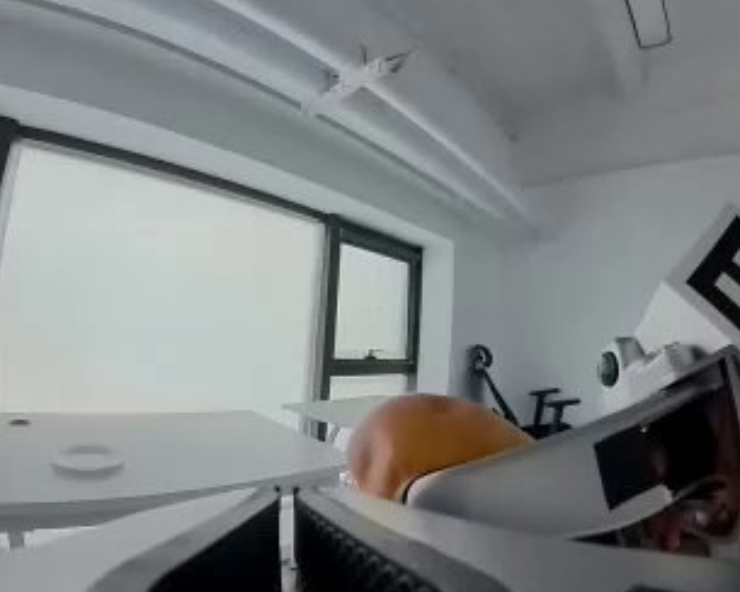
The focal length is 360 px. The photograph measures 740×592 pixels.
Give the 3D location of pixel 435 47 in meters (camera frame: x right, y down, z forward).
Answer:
(0.522, -1.751, 2.363)

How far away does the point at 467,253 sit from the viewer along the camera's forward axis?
8.700ft

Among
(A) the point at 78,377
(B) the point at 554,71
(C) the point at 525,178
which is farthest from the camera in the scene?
(C) the point at 525,178

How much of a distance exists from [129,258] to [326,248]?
104.3 cm

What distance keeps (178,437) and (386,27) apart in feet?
7.792

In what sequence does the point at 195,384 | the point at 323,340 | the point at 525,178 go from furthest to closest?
1. the point at 525,178
2. the point at 323,340
3. the point at 195,384

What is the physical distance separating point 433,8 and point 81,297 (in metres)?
2.607

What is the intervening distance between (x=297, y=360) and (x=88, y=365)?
1049 millimetres

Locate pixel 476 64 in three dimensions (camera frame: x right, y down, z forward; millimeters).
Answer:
(872, -1758, 2583)

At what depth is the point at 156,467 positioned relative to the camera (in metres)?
0.616

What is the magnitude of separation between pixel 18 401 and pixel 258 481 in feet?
3.589

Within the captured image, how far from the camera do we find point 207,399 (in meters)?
1.527

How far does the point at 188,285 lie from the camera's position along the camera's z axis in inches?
58.32

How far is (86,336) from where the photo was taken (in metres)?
1.146

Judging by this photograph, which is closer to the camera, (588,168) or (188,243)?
(188,243)

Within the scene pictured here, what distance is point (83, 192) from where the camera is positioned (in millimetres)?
1147

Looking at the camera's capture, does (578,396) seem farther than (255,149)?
Yes

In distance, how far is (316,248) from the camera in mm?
2037

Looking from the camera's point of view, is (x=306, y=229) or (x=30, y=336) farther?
(x=306, y=229)

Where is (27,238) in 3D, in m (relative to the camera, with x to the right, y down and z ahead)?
(-1.247, -0.227, 0.985)

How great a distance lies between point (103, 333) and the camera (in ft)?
3.931

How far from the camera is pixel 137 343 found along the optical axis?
4.267 feet

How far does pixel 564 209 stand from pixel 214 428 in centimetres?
295.5
